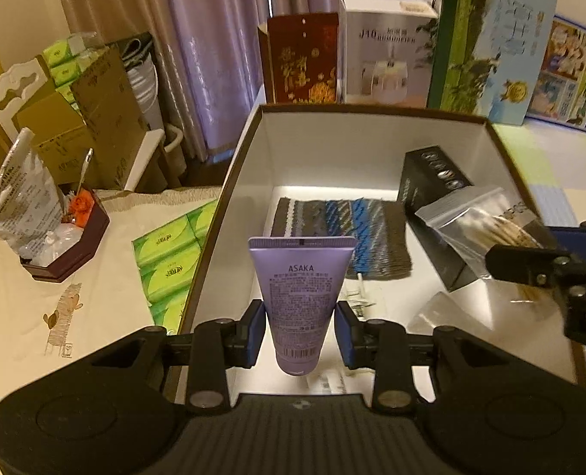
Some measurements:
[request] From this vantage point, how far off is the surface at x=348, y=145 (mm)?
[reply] ~329 millimeters
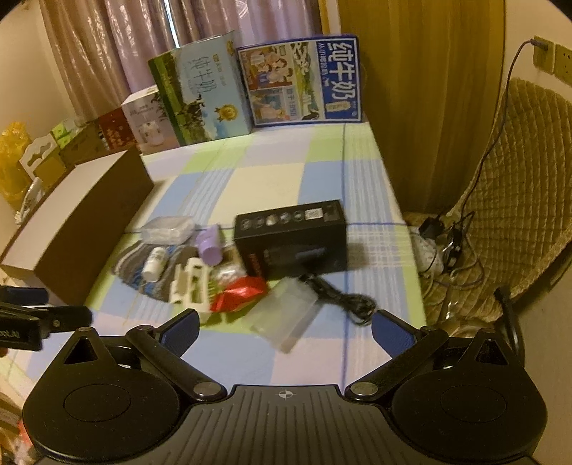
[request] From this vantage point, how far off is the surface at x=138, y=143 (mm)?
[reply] ~651 millimeters
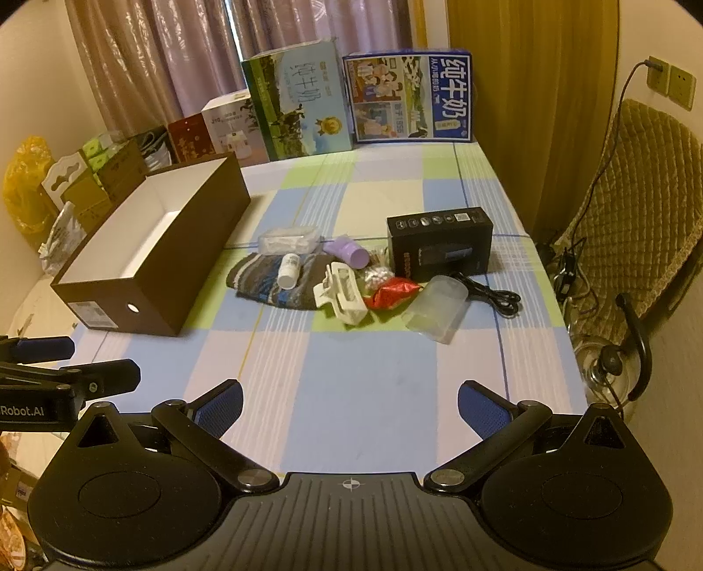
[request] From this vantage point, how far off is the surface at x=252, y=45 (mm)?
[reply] ~1148 millimeters
